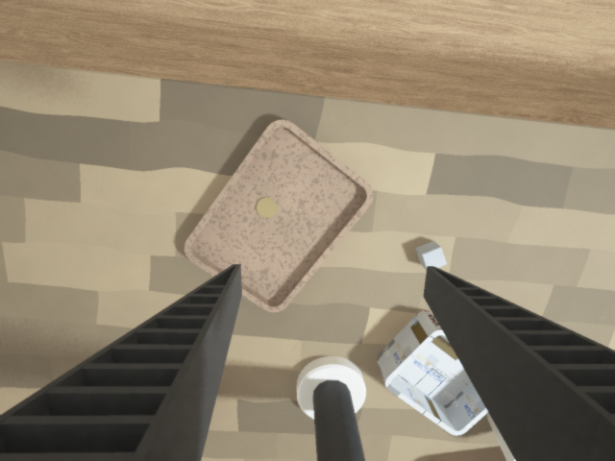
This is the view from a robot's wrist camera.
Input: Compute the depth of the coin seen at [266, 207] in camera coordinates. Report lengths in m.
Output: 0.414
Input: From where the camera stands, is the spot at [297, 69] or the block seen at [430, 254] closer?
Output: block seen at [430, 254]
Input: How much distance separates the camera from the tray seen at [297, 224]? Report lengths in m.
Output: 0.423
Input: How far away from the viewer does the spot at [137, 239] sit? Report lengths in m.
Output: 0.424
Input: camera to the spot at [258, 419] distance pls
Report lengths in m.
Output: 0.502
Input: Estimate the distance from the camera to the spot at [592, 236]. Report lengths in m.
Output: 0.445
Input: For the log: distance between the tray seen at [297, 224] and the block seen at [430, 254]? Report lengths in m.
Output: 0.157
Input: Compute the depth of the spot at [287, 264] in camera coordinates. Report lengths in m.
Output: 0.437
